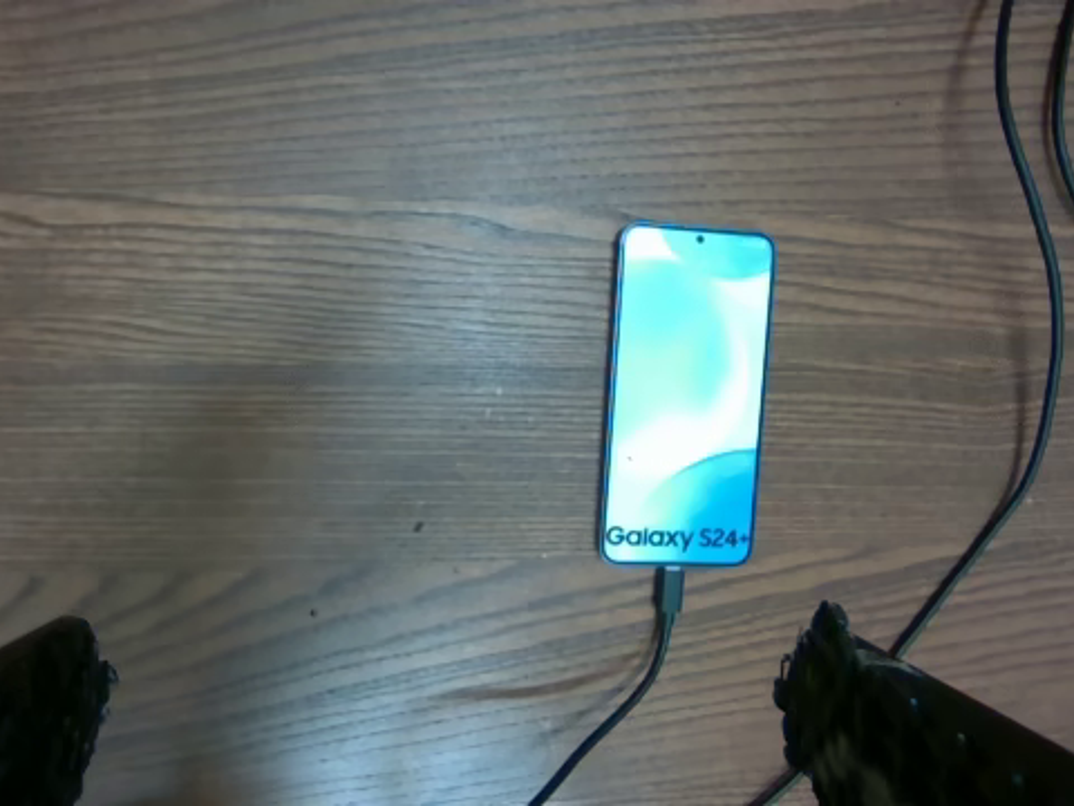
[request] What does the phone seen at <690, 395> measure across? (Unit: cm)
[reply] I'd say 7.4 centimeters.
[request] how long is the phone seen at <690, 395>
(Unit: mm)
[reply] I'd put the phone seen at <690, 395> at 156 millimeters.
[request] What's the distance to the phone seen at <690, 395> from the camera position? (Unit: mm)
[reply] Depth: 339 millimeters.
